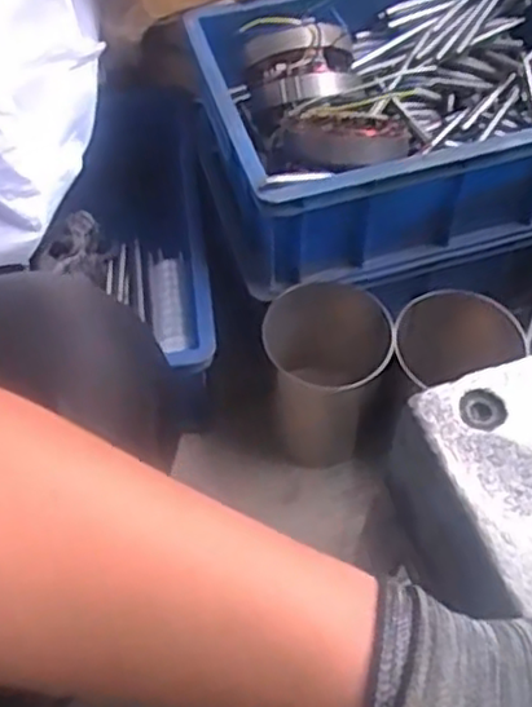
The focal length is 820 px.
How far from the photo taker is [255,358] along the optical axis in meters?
0.92

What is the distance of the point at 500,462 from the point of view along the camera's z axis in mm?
390

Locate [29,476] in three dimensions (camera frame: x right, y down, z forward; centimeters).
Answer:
(-7.9, 4.0, 27.8)

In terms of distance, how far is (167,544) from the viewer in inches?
10.90

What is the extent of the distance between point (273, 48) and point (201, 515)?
1.997 ft

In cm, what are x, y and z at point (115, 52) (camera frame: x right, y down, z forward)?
(-17.4, -35.1, 91.4)

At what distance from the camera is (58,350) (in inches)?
14.59

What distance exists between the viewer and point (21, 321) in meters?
0.38

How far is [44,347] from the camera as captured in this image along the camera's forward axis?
1.219 feet

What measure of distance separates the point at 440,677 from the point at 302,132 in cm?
57.3

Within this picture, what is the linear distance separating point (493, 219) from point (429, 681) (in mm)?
658

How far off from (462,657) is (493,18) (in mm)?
822

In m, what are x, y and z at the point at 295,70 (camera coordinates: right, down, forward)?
(0.030, -0.288, 0.801)

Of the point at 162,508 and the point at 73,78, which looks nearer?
the point at 162,508

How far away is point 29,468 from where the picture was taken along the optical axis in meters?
0.28

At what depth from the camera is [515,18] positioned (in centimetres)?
90.7

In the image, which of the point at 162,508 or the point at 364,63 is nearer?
the point at 162,508

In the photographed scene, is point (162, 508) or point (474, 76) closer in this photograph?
point (162, 508)

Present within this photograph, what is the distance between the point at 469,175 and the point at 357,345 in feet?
0.78

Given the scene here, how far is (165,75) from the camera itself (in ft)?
3.09

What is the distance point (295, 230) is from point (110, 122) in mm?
373
